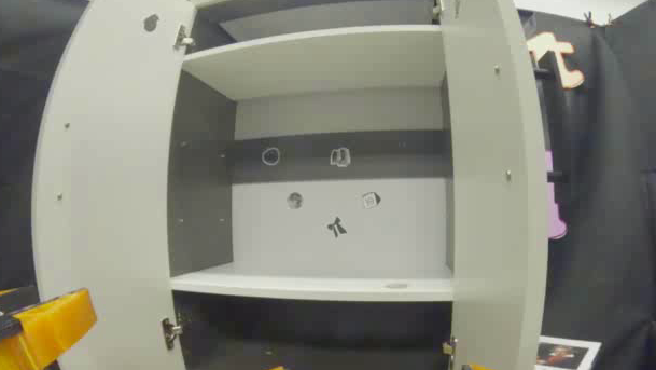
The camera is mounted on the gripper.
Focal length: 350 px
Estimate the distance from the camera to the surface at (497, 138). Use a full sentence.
The distance between the camera and the surface at (497, 138) comes out to 244mm.

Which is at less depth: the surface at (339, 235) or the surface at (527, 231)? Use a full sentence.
Of the surface at (339, 235) and the surface at (527, 231), nearest the camera position is the surface at (527, 231).

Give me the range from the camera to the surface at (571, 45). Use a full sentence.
The camera sees the surface at (571, 45) at a depth of 929mm.

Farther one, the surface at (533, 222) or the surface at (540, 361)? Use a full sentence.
Measured from the camera, the farther of the surface at (533, 222) and the surface at (540, 361) is the surface at (540, 361).

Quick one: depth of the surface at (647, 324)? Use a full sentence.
As far as I can tell, the surface at (647, 324) is 680mm from the camera.

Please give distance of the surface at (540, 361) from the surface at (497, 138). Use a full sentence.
The vector from the surface at (540, 361) to the surface at (497, 138) has a length of 590mm.

